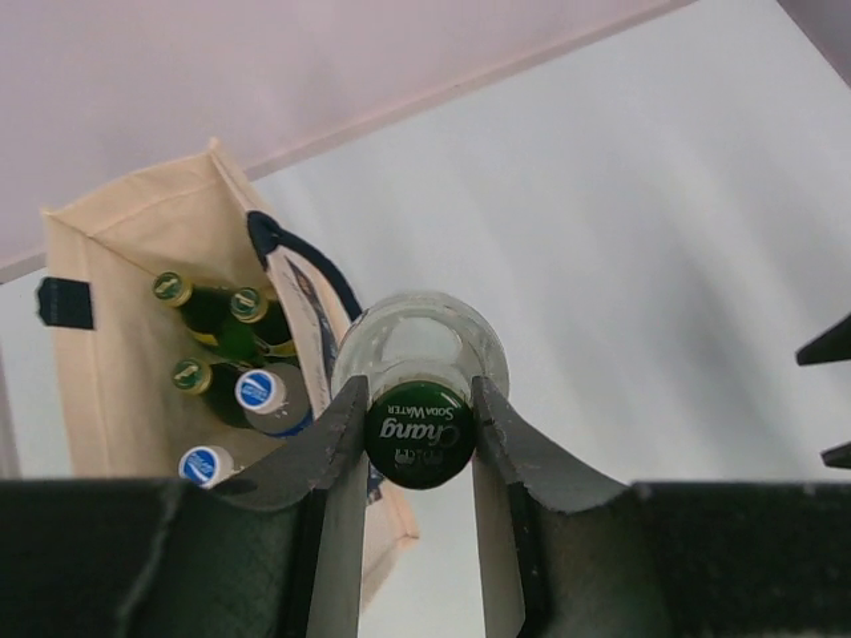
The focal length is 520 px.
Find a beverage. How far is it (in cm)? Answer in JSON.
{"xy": [420, 346], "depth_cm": 15.5}
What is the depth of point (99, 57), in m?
0.474
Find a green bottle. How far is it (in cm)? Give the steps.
Pixel: (210, 382)
Edge pixels: (206, 404), (235, 366)
Apparent span = √((235 − 206)² + (404 − 366)²) = 48 px
Physical span ≈ 4.0 cm
Depth = focal length × physical span / apparent span = 520 × 4.0 / 48 = 43.3 cm
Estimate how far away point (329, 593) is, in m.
0.067
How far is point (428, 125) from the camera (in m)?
0.671
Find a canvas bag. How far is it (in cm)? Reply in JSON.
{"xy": [184, 215], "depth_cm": 41.9}
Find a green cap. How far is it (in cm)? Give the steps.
Pixel: (420, 431)
Edge pixels: (420, 382), (420, 488)
Apparent span = 488 − 382 = 106 px
Physical span ≈ 2.7 cm
Depth = focal length × physical span / apparent span = 520 × 2.7 / 106 = 13.2 cm
